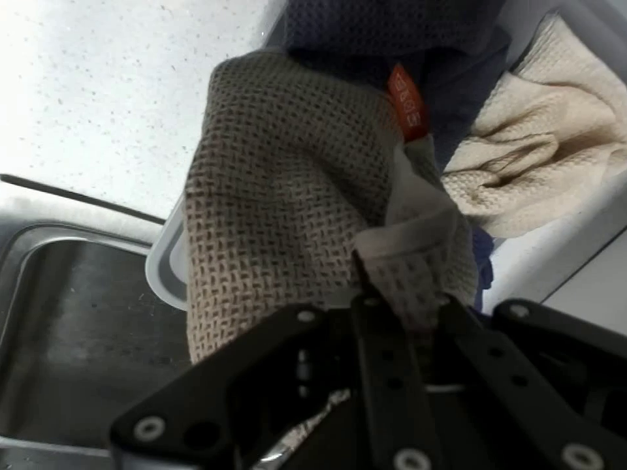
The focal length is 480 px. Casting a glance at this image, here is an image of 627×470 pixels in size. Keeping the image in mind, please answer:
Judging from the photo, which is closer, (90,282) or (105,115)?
(105,115)

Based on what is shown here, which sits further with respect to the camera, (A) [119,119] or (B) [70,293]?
(B) [70,293]

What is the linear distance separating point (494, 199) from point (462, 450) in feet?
1.089

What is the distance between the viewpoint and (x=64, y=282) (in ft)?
1.944

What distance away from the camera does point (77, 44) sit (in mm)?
314

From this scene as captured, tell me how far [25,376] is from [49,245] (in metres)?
0.320

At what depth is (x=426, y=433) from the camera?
76 mm

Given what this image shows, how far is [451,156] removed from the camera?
37.5 cm

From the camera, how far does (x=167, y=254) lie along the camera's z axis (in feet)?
1.397

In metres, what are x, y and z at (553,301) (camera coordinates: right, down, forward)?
(0.284, 0.079, 0.580)

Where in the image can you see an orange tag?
[408, 105]

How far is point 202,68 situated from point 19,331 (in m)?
0.467

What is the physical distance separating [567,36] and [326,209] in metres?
0.281

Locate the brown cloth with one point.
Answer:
[269, 190]

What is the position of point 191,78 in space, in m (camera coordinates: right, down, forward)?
(-0.089, -0.114, 0.343)

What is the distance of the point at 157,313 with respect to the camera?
2.208 feet

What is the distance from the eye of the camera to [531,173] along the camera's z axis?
0.393 metres

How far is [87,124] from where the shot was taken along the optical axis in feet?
1.149

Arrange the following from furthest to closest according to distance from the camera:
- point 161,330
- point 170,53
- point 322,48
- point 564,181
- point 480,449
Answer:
point 161,330
point 564,181
point 170,53
point 322,48
point 480,449
